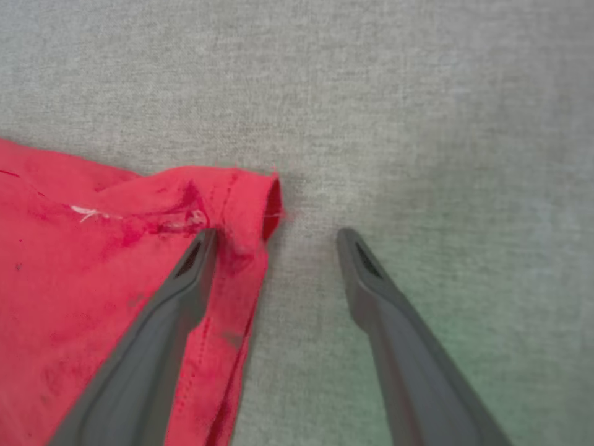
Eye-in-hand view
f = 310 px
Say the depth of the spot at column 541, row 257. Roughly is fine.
The camera sees the spot at column 541, row 257 at a depth of 9 centimeters.
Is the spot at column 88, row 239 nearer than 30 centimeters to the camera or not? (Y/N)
Y
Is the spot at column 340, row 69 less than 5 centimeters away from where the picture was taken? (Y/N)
N
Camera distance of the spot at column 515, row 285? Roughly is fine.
From the lens, the spot at column 515, row 285 is about 9 centimeters away.
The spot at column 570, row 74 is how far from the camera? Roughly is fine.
Measured from the camera, the spot at column 570, row 74 is 10 centimeters away.
